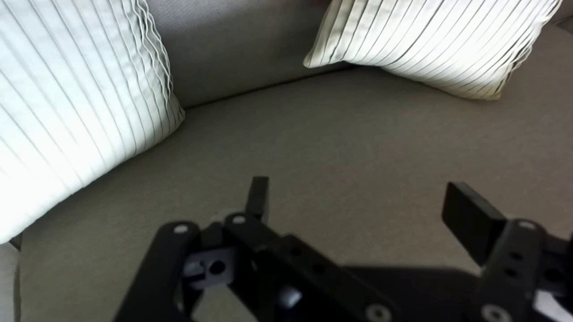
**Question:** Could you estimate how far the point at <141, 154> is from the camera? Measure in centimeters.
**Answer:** 38.9

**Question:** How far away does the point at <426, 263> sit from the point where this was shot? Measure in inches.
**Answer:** 12.0

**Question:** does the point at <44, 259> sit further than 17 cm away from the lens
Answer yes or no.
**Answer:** Yes.

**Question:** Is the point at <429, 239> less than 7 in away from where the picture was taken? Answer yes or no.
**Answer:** No.

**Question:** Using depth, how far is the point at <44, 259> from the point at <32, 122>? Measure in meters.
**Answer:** 0.153

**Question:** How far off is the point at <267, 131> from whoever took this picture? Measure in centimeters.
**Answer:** 40.7

